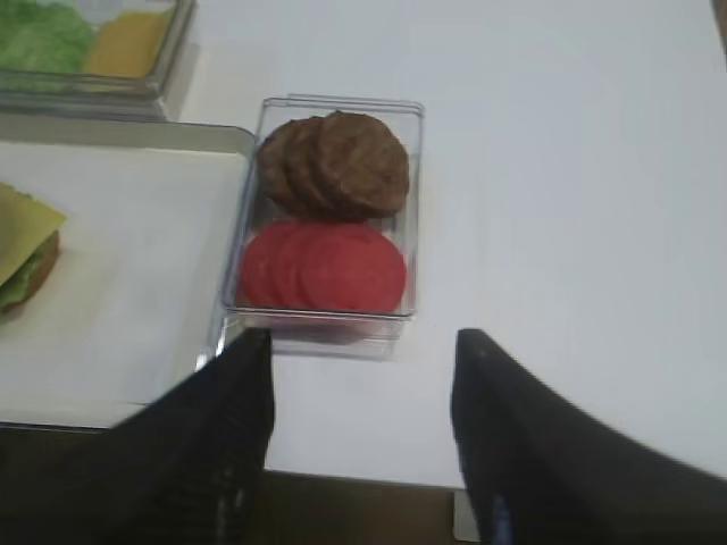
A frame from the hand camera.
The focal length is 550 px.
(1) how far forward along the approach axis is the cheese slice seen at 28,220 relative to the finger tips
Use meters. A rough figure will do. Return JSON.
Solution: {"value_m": 0.28}
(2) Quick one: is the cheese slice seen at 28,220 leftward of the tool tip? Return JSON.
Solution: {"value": true}
